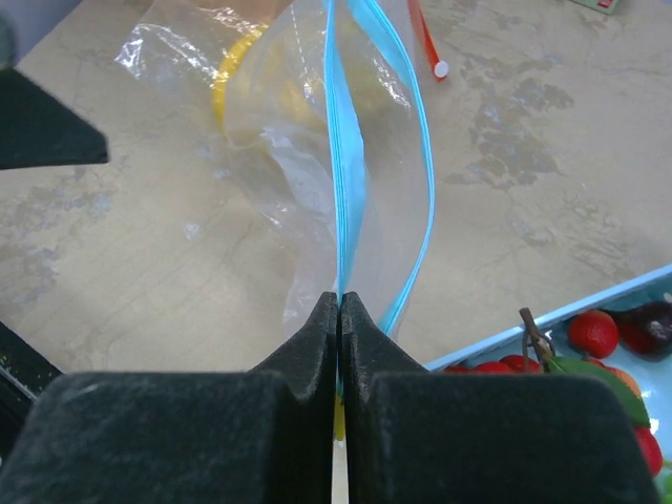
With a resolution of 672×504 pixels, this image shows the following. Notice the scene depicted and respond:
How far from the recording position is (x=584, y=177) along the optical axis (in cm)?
41.4

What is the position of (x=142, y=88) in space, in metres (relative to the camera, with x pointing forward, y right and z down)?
(0.485, -0.238, -0.200)

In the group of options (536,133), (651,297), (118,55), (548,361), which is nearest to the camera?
(548,361)

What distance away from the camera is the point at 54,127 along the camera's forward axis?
0.569ft

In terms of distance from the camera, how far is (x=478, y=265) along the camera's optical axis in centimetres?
39.3

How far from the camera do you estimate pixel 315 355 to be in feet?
0.292

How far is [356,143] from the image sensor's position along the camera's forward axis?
0.525 feet

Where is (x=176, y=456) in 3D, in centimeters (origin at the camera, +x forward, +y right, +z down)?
(3.1, -1.2, 1.5)

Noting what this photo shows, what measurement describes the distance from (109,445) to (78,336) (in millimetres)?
442

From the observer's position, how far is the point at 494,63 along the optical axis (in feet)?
1.522

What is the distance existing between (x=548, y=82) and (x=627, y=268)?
0.219 metres

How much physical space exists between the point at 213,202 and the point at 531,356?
0.333m

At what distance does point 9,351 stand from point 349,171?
0.428 meters

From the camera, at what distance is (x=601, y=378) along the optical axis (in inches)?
10.72

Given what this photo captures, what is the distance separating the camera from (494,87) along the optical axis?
454 millimetres

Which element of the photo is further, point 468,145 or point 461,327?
point 468,145

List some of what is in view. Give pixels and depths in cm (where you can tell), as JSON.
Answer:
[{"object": "zip-top bag", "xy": [305, 137]}, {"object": "thin red strip", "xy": [425, 42], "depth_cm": 43.8}, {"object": "light-blue basket", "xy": [588, 305], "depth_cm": 29.4}]

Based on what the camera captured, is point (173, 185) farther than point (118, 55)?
No
